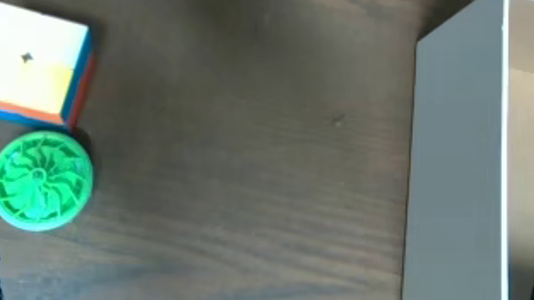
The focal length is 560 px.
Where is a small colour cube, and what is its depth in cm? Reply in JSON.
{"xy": [24, 81], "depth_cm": 27.6}
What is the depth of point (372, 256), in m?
0.342
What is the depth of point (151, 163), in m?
0.328
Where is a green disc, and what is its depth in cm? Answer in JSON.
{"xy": [40, 174], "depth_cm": 28.8}
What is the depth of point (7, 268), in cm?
29.5
